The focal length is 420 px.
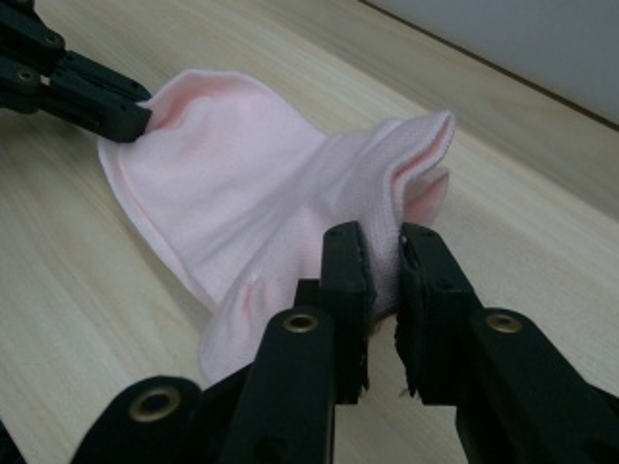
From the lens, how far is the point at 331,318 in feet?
0.23

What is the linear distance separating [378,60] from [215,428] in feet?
0.68

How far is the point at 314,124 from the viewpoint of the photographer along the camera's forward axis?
208 mm

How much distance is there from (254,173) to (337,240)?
0.11m

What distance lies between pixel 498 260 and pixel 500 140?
0.06m

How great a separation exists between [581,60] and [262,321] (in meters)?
0.17

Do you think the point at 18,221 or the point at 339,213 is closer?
the point at 339,213

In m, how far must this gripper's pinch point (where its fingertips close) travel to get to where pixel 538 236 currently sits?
0.10

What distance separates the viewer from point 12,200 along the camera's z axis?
21.3 cm

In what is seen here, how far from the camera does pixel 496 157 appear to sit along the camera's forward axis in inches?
7.30

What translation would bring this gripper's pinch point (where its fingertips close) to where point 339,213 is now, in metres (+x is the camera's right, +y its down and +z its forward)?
(-0.009, -0.011, 0.004)

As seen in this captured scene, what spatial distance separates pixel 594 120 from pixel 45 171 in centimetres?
26.8

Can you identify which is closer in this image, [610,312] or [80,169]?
[610,312]

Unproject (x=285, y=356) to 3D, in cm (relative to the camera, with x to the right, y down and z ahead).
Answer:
(-0.3, 1.8, 6.2)

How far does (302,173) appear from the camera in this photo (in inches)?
7.33

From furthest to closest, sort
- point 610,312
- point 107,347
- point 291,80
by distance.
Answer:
point 291,80 > point 107,347 > point 610,312

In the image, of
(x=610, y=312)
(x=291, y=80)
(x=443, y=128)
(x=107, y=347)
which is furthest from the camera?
(x=291, y=80)

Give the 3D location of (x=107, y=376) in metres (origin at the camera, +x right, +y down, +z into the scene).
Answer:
(-0.077, 0.055, 0.167)

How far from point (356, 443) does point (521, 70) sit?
0.18 m

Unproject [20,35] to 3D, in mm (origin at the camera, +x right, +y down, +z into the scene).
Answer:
(-121, -82, 185)

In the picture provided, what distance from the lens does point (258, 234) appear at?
0.563 feet

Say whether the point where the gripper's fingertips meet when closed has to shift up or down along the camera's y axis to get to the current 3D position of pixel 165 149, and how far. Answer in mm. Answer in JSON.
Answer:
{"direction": "up", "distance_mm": 45}

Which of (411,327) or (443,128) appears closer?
(411,327)

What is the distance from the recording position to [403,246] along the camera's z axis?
9.2cm

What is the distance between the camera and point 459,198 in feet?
0.59

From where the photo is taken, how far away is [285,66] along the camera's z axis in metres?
0.23

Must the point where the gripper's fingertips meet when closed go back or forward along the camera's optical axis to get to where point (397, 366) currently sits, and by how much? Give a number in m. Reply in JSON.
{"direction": "forward", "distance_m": 0.041}
